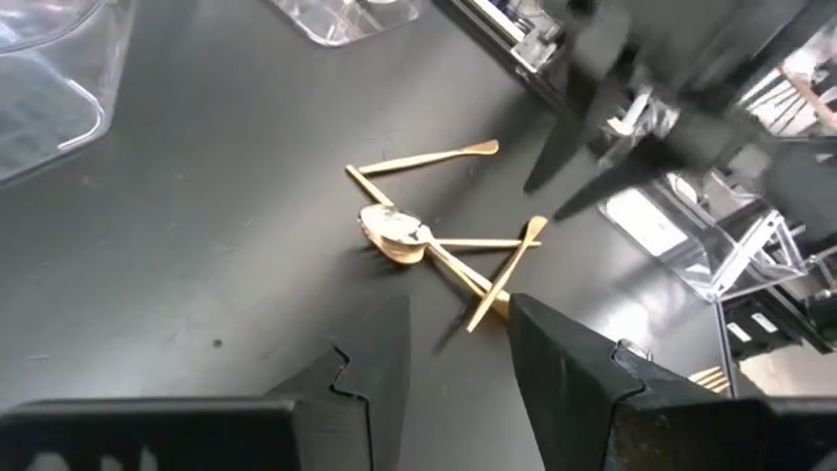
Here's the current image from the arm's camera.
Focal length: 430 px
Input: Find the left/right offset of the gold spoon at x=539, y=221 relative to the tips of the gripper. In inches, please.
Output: right 4.4in
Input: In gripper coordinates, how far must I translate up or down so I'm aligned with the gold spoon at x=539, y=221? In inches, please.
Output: down 3.1in
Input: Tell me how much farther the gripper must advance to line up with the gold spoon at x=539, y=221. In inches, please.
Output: 13.1in
